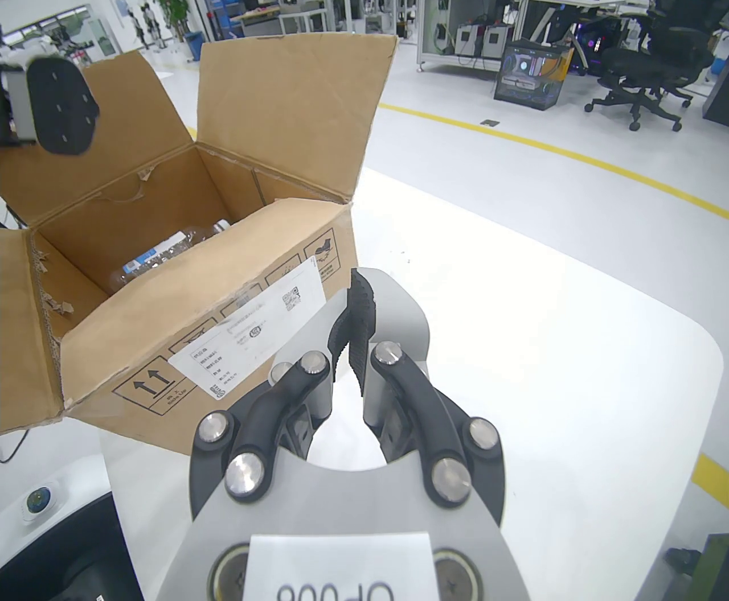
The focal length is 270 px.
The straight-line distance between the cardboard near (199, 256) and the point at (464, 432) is nine inches.
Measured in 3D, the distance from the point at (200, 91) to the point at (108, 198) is seven inches.
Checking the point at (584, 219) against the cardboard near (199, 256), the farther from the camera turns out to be the point at (584, 219).
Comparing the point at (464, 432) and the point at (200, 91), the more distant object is the point at (200, 91).
